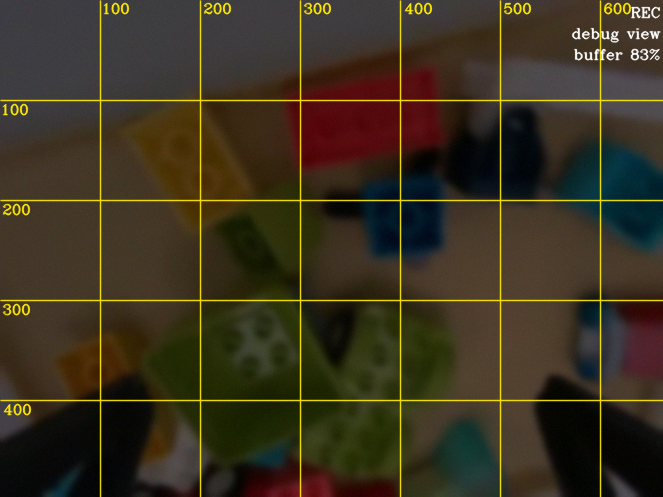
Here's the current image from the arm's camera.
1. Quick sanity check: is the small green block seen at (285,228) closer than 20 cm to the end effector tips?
yep
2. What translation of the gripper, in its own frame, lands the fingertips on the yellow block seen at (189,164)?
left 6.3 cm, up 3.2 cm and forward 9.4 cm
